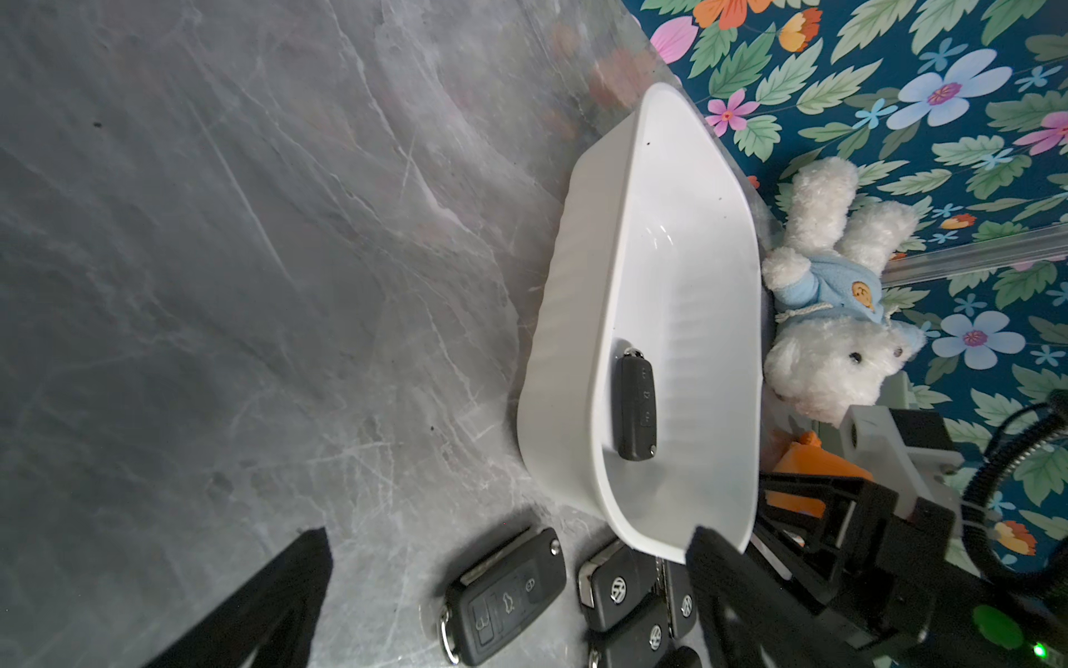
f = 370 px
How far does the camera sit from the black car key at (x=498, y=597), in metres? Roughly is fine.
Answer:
approximately 0.17 metres
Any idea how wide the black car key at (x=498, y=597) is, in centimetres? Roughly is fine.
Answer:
approximately 4 centimetres
